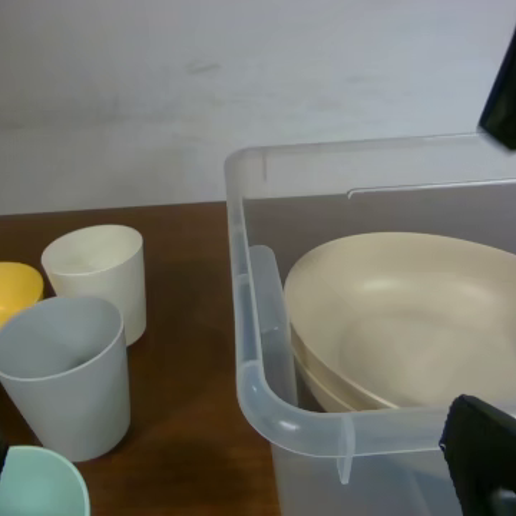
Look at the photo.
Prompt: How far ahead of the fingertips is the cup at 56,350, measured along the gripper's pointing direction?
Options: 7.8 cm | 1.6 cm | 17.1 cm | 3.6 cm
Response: 17.1 cm

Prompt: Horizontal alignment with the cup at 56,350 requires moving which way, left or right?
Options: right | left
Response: left

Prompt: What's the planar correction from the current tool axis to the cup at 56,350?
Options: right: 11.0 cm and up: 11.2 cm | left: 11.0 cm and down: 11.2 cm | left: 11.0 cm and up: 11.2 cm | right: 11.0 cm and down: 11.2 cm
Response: left: 11.0 cm and down: 11.2 cm

